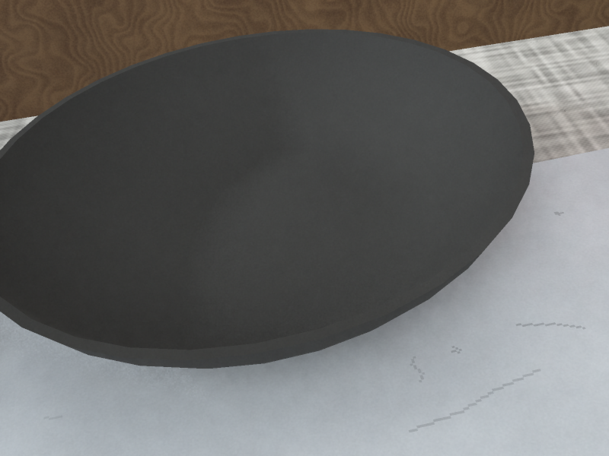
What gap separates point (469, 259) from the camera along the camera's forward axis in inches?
6.45

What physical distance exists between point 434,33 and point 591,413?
515mm

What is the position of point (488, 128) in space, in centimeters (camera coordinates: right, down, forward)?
(5.9, -3.2, 22.4)

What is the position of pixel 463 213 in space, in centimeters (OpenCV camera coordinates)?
(4.8, -0.4, 20.8)

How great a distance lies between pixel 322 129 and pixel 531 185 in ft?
0.269

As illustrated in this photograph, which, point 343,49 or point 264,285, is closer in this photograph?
point 264,285

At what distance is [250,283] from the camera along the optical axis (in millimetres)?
215

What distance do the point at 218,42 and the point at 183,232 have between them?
0.088 metres

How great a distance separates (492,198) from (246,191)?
0.093 metres

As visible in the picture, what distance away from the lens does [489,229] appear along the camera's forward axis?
17.1 centimetres

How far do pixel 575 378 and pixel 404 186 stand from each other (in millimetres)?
89

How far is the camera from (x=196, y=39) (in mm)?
616

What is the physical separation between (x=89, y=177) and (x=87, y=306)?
0.221 ft

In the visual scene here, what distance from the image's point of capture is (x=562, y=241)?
217mm

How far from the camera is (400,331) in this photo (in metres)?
0.197

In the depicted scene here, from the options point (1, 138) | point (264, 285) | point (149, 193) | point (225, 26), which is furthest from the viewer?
point (225, 26)

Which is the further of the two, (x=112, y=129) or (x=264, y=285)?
(x=112, y=129)

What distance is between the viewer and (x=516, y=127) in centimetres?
20.7

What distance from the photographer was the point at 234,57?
284 mm

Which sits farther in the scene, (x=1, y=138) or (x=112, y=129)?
(x=1, y=138)

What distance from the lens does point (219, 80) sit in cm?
28.3

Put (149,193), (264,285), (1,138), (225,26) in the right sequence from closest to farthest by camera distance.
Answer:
(264,285) → (149,193) → (1,138) → (225,26)

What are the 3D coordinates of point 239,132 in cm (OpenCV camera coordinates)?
(-2.6, -3.8, 27.8)
